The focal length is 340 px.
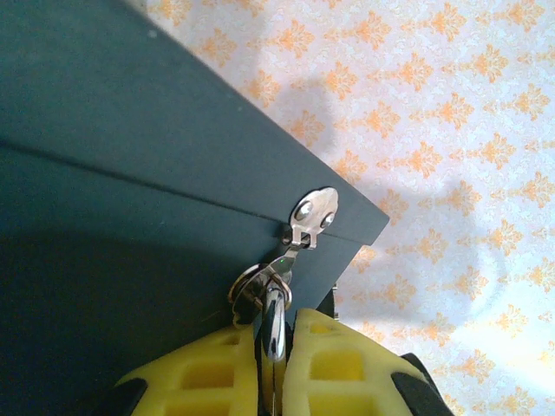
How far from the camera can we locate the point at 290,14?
538mm

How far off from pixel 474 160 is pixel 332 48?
0.963 feet

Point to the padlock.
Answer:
[263,292]

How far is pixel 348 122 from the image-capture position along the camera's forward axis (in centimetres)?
54.8

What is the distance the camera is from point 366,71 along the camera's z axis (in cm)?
54.4

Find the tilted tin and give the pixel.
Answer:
(104, 172)

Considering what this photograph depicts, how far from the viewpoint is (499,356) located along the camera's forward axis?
0.57m

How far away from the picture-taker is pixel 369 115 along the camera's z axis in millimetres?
548

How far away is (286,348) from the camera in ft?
0.24

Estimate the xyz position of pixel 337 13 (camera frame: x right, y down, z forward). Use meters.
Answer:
(0.103, -0.311, 0.539)

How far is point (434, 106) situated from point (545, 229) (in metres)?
0.27

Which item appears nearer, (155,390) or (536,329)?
(155,390)

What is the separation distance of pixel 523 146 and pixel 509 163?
3.5 cm

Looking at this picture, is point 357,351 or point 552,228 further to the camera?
point 552,228

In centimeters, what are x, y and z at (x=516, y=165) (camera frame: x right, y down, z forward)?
(39.8, -7.2, 55.3)

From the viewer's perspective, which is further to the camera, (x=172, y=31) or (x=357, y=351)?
(x=172, y=31)

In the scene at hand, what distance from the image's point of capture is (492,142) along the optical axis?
55.1 cm

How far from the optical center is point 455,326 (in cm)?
56.6
